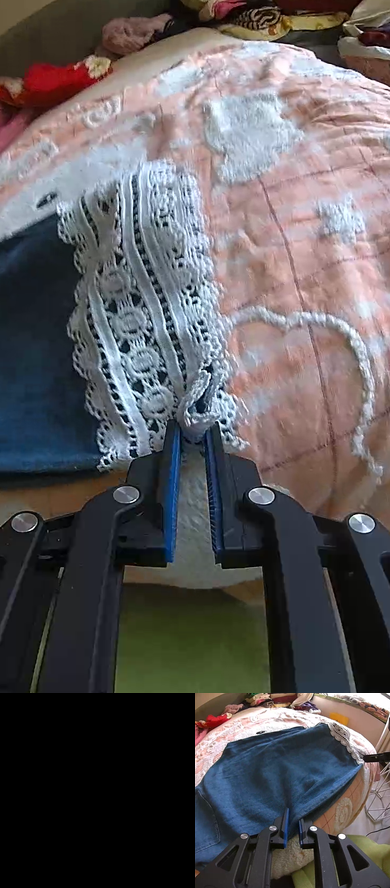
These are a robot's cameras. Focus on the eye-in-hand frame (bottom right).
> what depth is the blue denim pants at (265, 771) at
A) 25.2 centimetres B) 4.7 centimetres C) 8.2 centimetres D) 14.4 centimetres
D
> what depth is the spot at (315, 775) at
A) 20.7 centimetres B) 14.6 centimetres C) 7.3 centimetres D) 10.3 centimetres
B
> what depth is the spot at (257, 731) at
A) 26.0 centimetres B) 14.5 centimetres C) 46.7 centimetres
A
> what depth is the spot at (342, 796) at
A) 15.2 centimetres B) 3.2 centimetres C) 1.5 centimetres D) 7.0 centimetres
A
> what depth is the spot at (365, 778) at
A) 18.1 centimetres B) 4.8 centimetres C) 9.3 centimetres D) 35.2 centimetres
A
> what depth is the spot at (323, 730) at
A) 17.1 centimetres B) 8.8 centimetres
A
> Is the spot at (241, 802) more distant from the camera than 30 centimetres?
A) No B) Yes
A
